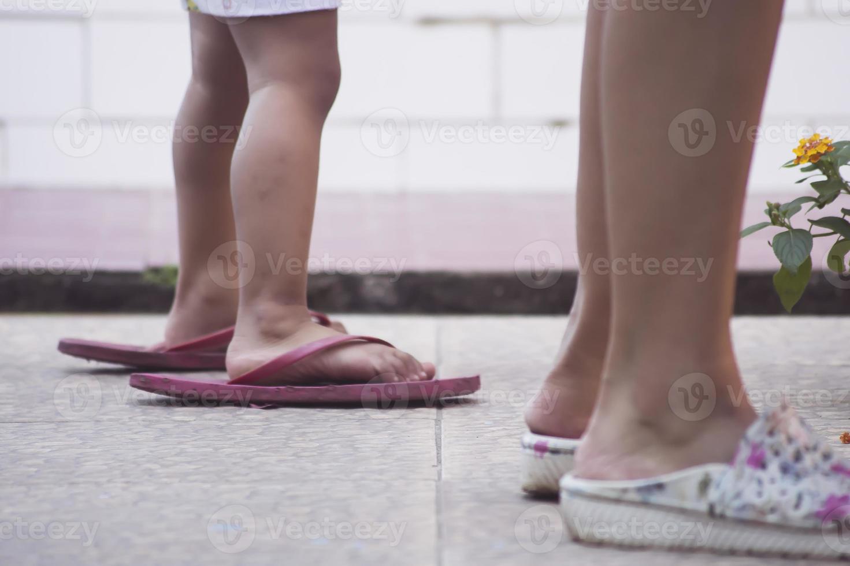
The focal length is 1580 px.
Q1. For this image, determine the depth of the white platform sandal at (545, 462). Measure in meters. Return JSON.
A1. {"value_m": 0.981}

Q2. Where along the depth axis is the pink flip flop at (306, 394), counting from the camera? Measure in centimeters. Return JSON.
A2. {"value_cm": 126.8}

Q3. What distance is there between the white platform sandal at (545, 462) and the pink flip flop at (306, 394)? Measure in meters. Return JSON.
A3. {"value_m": 0.335}

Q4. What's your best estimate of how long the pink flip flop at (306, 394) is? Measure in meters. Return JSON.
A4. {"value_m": 0.281}

